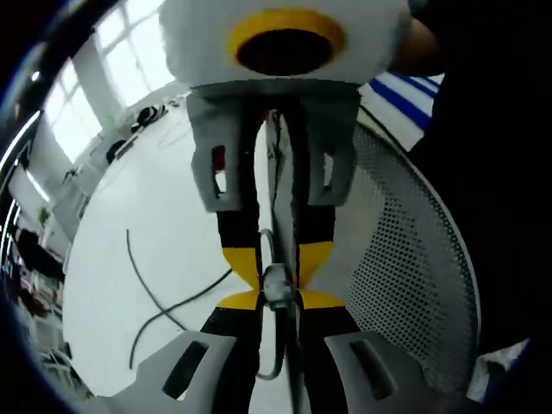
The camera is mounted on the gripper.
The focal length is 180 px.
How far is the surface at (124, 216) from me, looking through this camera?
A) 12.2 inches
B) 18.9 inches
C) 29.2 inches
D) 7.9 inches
B

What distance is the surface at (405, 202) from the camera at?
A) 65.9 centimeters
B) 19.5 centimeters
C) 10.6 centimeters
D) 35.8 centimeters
C

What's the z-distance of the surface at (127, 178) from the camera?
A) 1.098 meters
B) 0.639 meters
B

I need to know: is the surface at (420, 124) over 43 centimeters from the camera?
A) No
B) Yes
B

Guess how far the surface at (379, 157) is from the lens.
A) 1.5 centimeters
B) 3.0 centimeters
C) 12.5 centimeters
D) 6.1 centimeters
C

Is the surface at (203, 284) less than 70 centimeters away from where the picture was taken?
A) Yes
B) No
A

